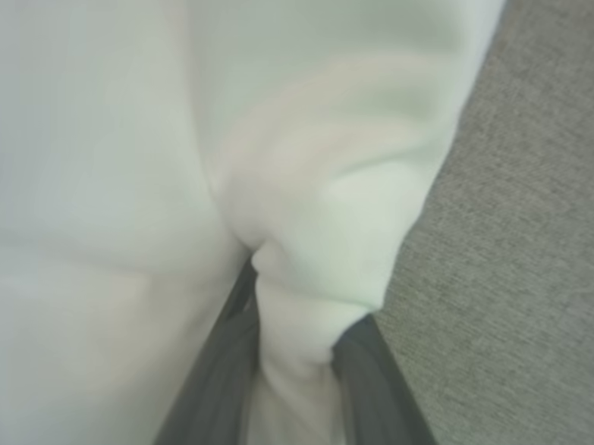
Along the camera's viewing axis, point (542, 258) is 10.3 centimeters out.
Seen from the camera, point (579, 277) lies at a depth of 10.3 centimeters.
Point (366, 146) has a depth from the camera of 9.4 centimeters.
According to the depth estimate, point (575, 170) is 10.1 centimeters from the camera.
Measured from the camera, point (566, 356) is 10.6 centimeters away.
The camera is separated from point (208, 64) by 9.9 centimeters.
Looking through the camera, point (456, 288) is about 10.5 centimeters away.
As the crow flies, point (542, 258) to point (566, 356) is 3.0 centimeters.
